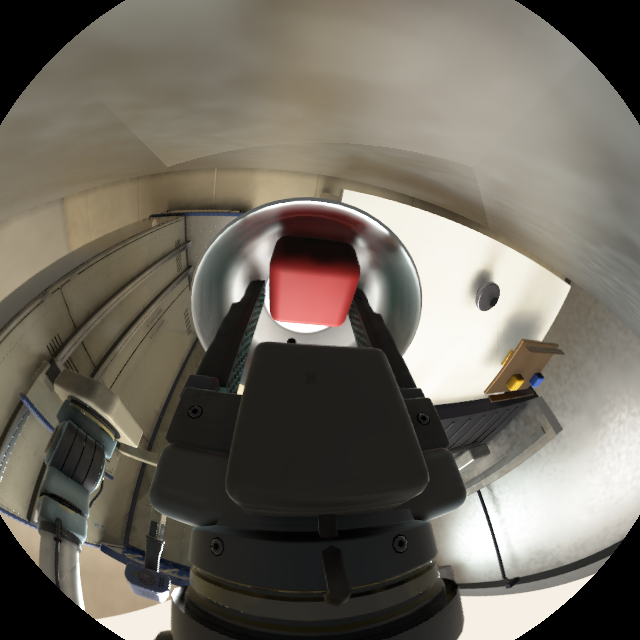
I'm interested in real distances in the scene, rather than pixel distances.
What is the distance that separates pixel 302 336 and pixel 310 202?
0.372ft

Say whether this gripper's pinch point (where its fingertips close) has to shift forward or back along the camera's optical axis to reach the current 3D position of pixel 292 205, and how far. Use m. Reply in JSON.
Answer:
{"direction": "back", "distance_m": 0.068}

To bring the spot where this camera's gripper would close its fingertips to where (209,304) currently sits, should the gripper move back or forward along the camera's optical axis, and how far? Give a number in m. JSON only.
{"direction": "back", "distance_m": 0.028}

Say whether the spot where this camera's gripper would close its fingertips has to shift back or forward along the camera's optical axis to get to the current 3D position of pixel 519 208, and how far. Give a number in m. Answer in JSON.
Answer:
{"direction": "forward", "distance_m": 0.067}

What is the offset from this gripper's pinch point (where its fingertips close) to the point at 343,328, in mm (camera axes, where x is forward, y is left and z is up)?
(15, -29, -27)

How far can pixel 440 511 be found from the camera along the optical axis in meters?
0.035

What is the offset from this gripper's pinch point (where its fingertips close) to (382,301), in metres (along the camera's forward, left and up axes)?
(-0.004, -0.056, -0.006)

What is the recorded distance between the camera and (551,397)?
4.852ft

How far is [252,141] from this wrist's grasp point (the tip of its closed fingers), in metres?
0.328

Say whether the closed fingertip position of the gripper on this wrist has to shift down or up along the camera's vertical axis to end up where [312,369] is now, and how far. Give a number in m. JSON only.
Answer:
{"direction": "down", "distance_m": 0.030}

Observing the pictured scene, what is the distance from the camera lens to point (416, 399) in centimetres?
6.7

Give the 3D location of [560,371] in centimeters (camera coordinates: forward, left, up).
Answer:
(142.7, -266.6, -57.1)

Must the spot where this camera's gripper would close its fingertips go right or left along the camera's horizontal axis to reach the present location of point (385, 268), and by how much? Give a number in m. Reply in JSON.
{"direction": "right", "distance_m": 0.054}

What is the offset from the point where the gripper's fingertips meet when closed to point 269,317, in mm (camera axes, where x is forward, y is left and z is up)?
(9, 30, -18)

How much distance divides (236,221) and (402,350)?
5.28 inches

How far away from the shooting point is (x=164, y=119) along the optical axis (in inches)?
4.89

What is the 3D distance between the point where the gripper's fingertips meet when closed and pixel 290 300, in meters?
0.043

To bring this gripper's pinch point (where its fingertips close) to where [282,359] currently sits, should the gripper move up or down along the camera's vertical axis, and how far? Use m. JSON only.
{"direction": "down", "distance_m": 0.028}

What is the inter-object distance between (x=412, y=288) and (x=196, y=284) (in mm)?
130

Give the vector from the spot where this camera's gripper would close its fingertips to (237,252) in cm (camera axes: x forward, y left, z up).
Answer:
(-3.3, 4.3, 2.3)
